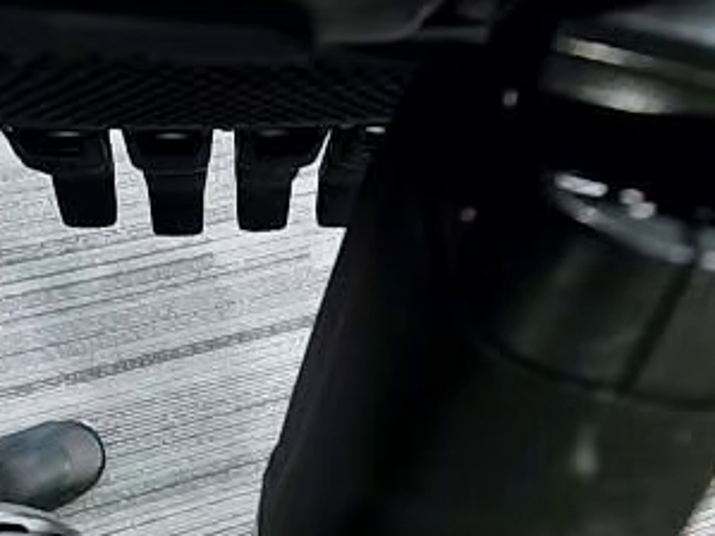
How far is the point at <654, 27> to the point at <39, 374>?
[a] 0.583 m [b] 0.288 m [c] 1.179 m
[a] 0.583 m
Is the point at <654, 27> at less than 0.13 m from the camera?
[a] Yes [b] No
[a] Yes
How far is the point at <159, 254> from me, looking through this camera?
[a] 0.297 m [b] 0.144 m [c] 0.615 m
[c] 0.615 m
